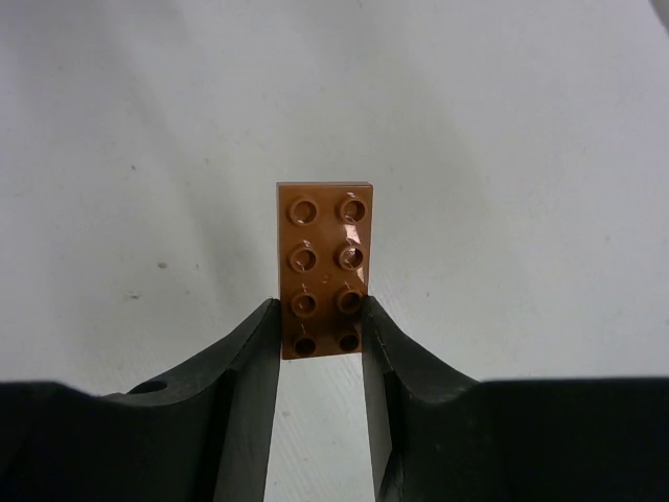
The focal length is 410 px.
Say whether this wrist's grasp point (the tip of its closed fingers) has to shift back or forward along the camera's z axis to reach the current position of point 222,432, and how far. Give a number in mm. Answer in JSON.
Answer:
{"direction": "back", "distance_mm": 79}

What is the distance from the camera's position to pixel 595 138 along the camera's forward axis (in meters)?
0.350

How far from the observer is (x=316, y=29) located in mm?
316

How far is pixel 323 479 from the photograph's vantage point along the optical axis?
0.276m

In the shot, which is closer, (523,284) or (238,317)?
(238,317)

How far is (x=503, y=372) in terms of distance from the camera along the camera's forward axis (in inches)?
12.13

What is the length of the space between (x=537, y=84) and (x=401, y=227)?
0.178 m

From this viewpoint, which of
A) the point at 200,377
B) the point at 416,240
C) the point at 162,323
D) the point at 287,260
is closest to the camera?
the point at 200,377

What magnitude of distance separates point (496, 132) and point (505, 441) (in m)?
0.342

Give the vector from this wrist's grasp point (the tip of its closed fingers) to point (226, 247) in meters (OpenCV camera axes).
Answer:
(-0.071, -0.024, 0.135)

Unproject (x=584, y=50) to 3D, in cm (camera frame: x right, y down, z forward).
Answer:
(21.9, -17.9, 36.0)

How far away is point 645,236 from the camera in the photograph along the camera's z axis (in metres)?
0.346

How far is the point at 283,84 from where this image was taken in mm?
306

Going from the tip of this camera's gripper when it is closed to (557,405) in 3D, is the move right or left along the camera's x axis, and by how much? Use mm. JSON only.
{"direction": "right", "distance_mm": 23}

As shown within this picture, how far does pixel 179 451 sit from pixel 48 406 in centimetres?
2.4

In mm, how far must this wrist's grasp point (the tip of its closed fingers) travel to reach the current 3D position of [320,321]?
5

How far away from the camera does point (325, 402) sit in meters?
0.283

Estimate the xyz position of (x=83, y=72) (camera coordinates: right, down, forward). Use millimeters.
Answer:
(-175, -125, 282)

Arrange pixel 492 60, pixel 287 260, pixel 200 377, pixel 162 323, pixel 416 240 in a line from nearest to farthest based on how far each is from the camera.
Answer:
pixel 200 377, pixel 287 260, pixel 162 323, pixel 416 240, pixel 492 60

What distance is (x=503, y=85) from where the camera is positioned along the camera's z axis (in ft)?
1.115

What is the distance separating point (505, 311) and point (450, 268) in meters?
0.055

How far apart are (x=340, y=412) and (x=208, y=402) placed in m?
0.236

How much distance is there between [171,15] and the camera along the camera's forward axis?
298 mm

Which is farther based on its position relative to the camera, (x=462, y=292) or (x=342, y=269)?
(x=462, y=292)

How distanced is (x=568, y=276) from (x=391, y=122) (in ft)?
0.612

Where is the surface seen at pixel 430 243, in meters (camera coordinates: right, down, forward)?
(0.070, -0.008, 0.311)

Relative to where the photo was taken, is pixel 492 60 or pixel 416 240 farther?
pixel 492 60
